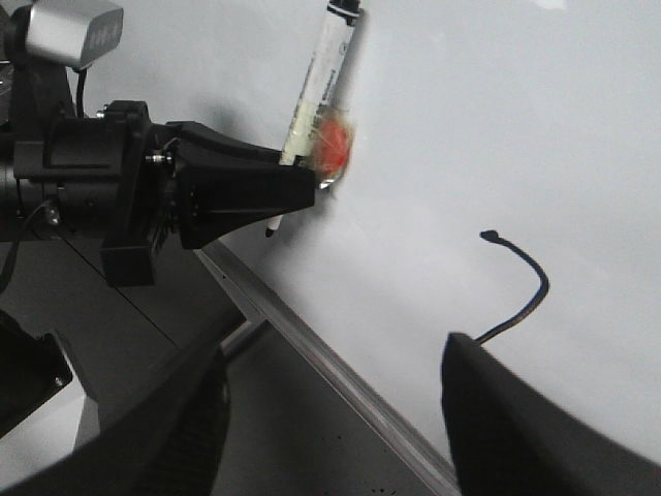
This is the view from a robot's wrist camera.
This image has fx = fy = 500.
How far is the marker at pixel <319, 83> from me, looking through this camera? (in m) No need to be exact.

0.25

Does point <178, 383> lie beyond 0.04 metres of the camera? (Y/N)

Y.

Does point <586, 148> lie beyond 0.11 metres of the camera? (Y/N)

Y.

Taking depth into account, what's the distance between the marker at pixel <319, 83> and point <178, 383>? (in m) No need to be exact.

0.19

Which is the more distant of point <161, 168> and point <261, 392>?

point <261, 392>

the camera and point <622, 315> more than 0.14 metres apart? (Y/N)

Y.

